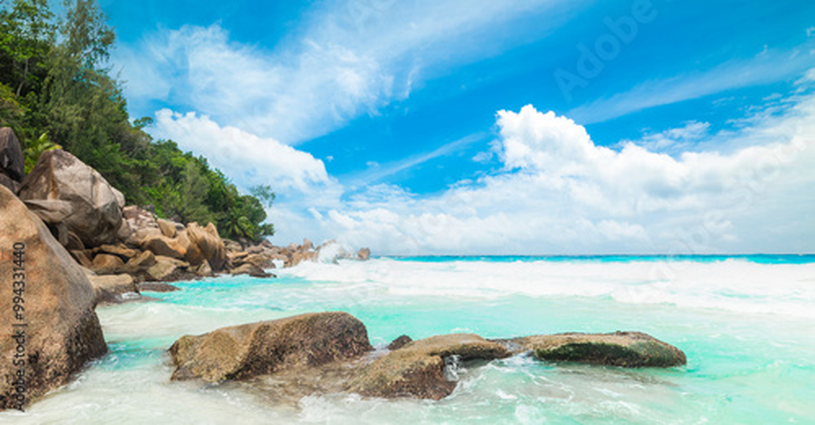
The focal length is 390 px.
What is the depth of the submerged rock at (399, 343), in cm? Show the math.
Edges: (386, 348), (410, 337)
Actual size ≈ 42.0 cm
Size in pixels = √((410 − 386)² + (348 − 337)²) = 26 px
Distance from the camera = focal length × actual size / size in pixels = 390 × 42.0 / 26 = 630.0 cm
